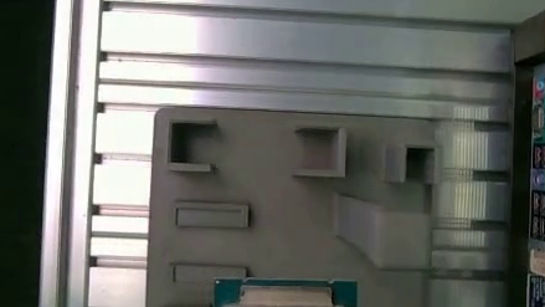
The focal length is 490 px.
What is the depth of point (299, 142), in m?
0.38
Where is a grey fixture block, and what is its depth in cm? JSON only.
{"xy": [392, 238], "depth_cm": 24.2}
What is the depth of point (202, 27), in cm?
38.7
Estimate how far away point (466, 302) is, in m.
0.39
